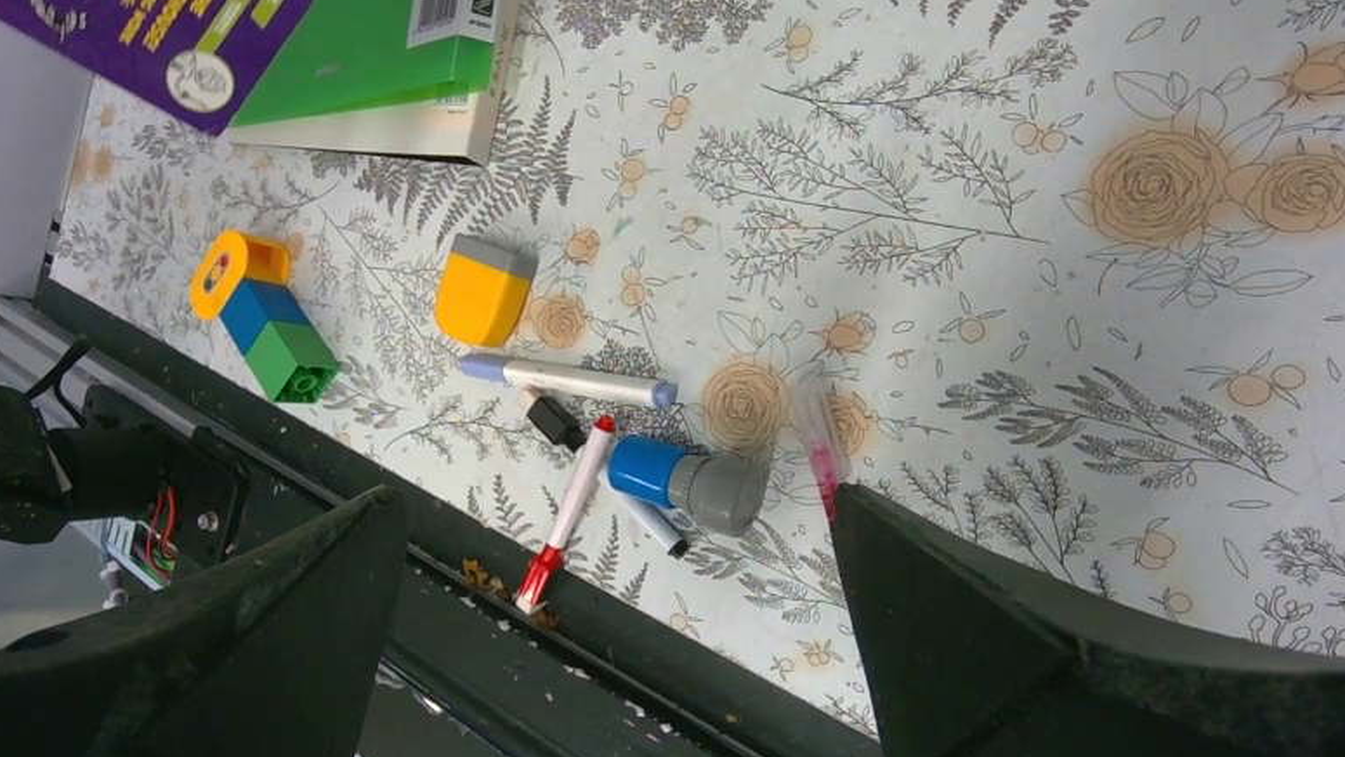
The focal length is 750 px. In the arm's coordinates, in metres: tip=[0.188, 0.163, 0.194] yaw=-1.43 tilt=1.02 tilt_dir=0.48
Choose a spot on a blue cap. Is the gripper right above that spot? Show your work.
Blue cap: pixel (483, 363)
Spot straight below the gripper: (839, 477)
Offset right in the picture ≈ -0.179 m
Offset up in the picture ≈ 0.058 m
Picture right, in the arm's axes = (cos(yaw), sin(yaw)) = (cos(-1.43), sin(-1.43)) = (0.140, -0.990)
Picture up, in the arm's axes = (-sin(yaw), cos(yaw)) = (0.990, 0.140)
Move = offset right × picture right + offset up × picture up = -0.179 × (0.140, -0.990) + 0.058 × (0.990, 0.140) = (0.032, 0.185) m
Target = tip + move = (0.188, 0.163) + (0.032, 0.185) = (0.220, 0.348) m
Length of the move = √(0.032² + 0.185²) = 0.188 m
Lined up (within 0.02 m)? 0.188 ≥ 0.02, so no
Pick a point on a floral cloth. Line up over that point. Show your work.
Floral cloth: pixel (969, 198)
Spot straight below the gripper: (839, 477)
Offset right in the picture ≈ 0.054 m
Offset up in the picture ≈ 0.111 m
Picture right, in the arm's axes = (cos(yaw), sin(yaw)) = (cos(-1.43), sin(-1.43)) = (0.140, -0.990)
Picture up, in the arm's axes = (-sin(yaw), cos(yaw)) = (0.990, 0.140)
Move = offset right × picture right + offset up × picture up = 0.054 × (0.140, -0.990) + 0.111 × (0.990, 0.140) = (0.117, -0.038) m
Target = tip + move = (0.188, 0.163) + (0.117, -0.038) = (0.305, 0.125) m
Length of the move = √(0.117² + (-0.038)²) = 0.123 m
Lined up to begin with (within 0.02 m)? 0.123 ≥ 0.02, so no
